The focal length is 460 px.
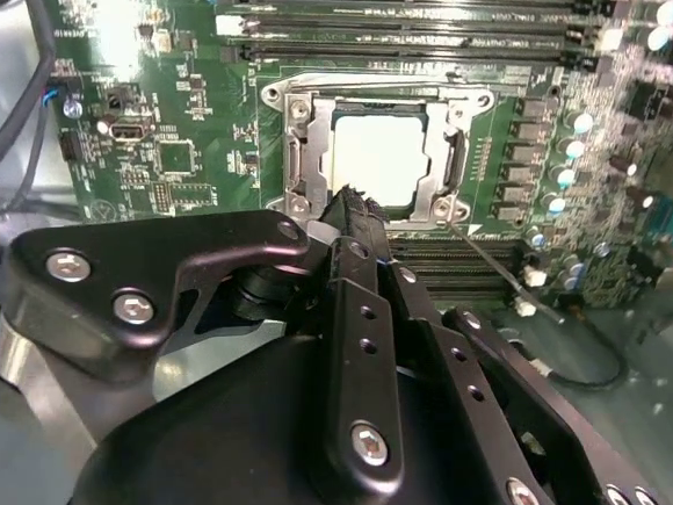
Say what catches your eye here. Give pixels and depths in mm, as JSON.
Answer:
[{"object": "thin metal rod", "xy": [498, 264], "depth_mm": 250}, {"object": "cpu cover", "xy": [310, 154], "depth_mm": 207}]

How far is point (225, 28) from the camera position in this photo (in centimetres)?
16.7

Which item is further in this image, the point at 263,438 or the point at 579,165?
the point at 579,165

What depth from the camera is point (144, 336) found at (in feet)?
0.214

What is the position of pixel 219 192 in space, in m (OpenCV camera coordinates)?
(-0.057, -0.029, 0.221)

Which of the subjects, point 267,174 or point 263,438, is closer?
point 263,438

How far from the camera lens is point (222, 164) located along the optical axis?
0.214 meters

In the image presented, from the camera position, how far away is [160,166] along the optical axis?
0.698ft

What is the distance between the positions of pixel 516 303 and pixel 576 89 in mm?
110

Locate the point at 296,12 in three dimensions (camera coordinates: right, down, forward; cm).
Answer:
(-1.6, -9.6, 18.0)

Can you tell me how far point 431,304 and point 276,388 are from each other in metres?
0.056

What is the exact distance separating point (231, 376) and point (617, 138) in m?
0.223

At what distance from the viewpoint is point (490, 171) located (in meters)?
0.224

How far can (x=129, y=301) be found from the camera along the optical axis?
0.068m

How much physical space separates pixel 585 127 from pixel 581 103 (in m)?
0.012

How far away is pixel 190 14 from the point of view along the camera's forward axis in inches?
7.10

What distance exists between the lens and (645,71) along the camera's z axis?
20.3 centimetres

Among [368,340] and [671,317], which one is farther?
[671,317]
